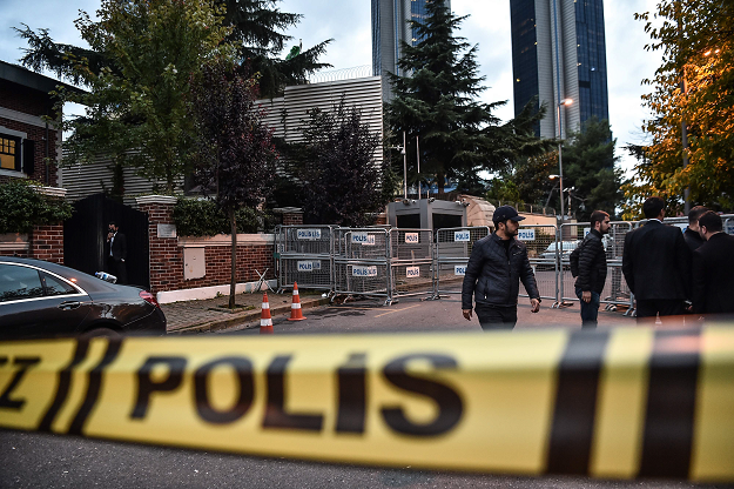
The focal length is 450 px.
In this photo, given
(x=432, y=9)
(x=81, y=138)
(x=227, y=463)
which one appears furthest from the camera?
(x=432, y=9)

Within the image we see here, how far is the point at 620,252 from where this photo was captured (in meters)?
9.73

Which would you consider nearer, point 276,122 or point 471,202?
point 276,122

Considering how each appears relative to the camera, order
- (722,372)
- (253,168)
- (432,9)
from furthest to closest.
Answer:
(432,9)
(253,168)
(722,372)

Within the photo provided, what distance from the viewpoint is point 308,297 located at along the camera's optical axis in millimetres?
12344

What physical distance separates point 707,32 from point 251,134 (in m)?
9.55

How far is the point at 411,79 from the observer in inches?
1003

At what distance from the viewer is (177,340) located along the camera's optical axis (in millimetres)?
1536

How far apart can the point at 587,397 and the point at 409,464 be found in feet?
1.42

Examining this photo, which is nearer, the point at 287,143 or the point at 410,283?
the point at 410,283

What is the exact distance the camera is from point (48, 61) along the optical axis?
17.5 metres

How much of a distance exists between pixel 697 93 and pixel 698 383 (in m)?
10.5

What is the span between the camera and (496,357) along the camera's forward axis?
110 centimetres

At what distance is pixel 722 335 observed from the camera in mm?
993

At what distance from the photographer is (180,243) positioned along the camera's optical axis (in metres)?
11.3

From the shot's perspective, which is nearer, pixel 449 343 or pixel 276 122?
pixel 449 343

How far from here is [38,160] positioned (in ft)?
52.3

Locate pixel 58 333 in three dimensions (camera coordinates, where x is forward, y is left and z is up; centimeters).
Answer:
(444, 302, -87)

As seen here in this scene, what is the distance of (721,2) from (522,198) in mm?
40742

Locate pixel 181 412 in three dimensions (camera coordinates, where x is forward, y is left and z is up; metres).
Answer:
(1.38, 0.56, -0.51)

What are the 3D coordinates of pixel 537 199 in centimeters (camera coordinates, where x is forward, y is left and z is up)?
(4975, -1867, 496)

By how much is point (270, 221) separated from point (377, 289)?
478 centimetres

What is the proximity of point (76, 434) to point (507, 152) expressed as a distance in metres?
25.7
